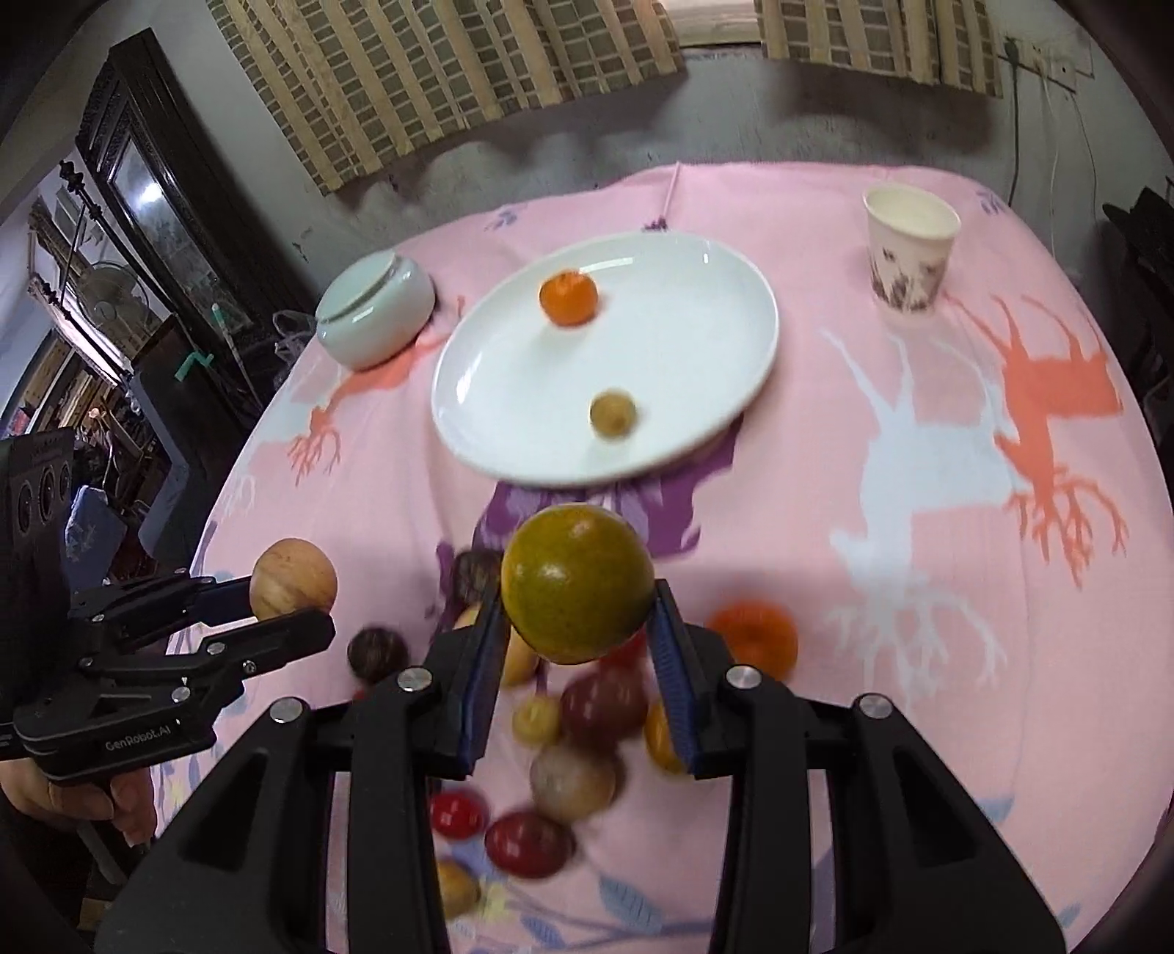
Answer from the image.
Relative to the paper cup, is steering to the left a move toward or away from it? away from
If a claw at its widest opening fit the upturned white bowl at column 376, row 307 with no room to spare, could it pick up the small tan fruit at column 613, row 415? yes
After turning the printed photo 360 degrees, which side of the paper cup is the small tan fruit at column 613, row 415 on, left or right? left
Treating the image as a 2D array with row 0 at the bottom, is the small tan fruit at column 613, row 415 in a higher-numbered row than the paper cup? no
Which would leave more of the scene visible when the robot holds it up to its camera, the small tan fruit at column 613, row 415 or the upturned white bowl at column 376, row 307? the small tan fruit
